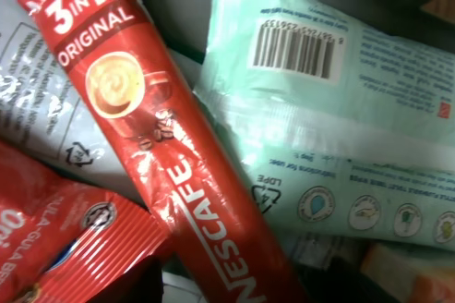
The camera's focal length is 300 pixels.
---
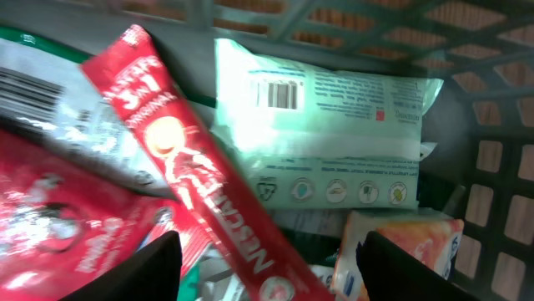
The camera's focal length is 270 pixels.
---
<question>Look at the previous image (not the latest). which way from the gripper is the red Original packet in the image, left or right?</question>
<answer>Left</answer>
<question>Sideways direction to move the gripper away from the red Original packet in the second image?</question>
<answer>Right</answer>
